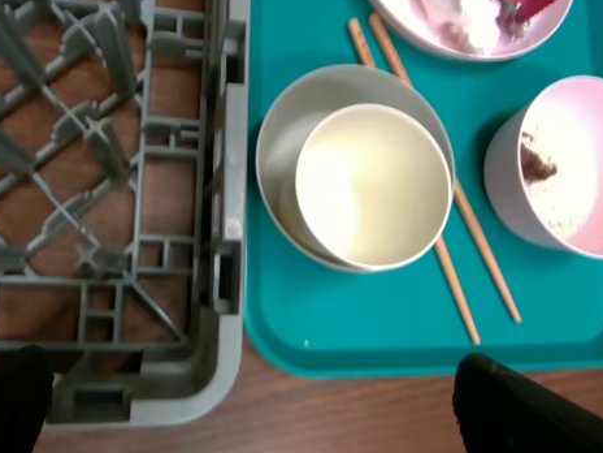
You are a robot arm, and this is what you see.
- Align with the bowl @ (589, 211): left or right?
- From what I can see, right.
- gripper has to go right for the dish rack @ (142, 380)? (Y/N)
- N
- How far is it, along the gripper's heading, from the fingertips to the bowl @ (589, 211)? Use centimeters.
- Around 20.4 cm to go.
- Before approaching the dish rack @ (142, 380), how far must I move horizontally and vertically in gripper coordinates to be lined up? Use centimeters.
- It's 4.8 cm to the left and 7.0 cm down.
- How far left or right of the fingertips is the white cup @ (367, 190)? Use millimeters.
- Approximately 53 mm to the right.
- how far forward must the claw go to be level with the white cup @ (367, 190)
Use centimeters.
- The white cup @ (367, 190): 11.2 cm.
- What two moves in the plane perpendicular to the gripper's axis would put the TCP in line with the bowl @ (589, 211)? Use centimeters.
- The alignment correction needed for the bowl @ (589, 211) in the end effector's frame is 24.2 cm to the right and 5.5 cm down.
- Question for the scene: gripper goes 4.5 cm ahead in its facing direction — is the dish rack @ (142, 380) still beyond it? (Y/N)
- Y
